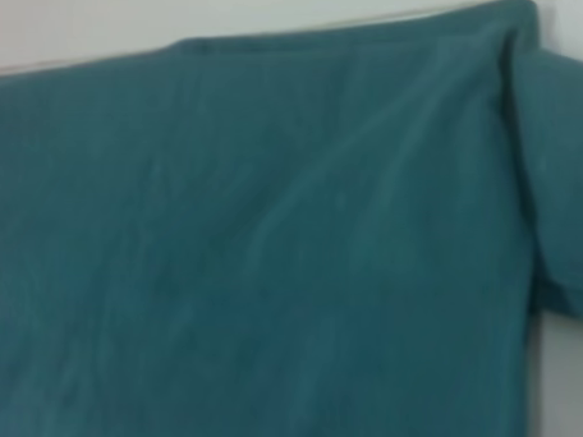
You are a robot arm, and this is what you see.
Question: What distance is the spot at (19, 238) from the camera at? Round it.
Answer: 37 cm.

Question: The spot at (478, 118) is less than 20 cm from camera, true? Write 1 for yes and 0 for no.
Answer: 0

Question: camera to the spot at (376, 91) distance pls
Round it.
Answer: 33 cm.

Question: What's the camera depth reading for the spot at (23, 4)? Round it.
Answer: 46 cm.

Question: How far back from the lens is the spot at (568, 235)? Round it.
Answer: 26 cm.

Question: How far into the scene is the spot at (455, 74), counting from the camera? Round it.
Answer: 32 cm.

